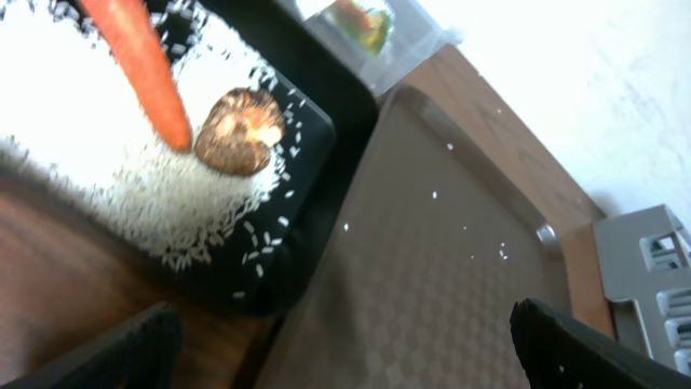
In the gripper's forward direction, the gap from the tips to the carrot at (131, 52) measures 11.9 cm.
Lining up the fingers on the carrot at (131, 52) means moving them 10.9 cm to the left and 6.0 cm up.
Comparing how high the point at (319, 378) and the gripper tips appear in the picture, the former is lower.
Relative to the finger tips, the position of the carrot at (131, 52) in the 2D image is higher.
